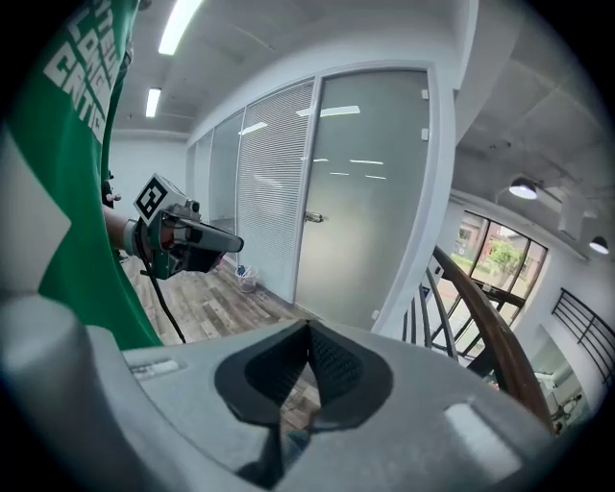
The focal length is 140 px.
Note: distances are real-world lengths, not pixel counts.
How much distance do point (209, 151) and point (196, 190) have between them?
3.442 ft

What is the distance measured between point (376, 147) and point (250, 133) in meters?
1.457

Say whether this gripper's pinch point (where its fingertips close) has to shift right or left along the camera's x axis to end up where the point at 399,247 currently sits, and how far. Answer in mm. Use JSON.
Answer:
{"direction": "right", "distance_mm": 618}

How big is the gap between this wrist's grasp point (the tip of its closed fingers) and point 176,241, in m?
0.222

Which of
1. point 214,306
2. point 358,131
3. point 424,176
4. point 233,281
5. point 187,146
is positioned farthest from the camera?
point 187,146

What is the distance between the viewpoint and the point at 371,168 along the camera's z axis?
89.5 centimetres

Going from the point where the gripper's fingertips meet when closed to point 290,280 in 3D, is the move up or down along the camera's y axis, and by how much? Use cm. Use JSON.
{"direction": "down", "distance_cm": 29.9}

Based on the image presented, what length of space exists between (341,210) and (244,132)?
160.8 cm

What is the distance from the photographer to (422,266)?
795mm

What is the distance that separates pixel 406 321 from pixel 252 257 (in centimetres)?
188.2

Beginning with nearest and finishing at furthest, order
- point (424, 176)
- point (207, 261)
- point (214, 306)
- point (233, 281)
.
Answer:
point (207, 261) → point (424, 176) → point (214, 306) → point (233, 281)

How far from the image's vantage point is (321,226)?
1209 millimetres

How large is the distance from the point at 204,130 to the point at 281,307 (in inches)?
142.11

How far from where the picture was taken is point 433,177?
65.9 centimetres

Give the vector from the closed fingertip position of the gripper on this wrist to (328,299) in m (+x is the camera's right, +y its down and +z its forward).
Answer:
(0.178, 0.445, 1.224)

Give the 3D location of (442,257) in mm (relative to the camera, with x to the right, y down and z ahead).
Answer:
(868, 67, 761)

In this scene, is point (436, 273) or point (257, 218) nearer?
point (257, 218)

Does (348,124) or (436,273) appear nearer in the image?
(348,124)

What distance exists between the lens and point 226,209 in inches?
77.40

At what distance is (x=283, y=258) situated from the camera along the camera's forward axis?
1.496 m

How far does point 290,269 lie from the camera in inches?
58.09

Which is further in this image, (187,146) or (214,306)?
(187,146)

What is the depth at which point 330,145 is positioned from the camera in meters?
1.006

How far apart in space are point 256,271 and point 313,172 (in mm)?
1291

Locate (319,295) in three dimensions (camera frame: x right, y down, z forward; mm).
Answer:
(92, 475, 1378)

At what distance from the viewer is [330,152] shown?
3.344 ft

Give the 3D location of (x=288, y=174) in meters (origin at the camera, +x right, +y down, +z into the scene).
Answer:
(-0.194, -0.660, 1.236)
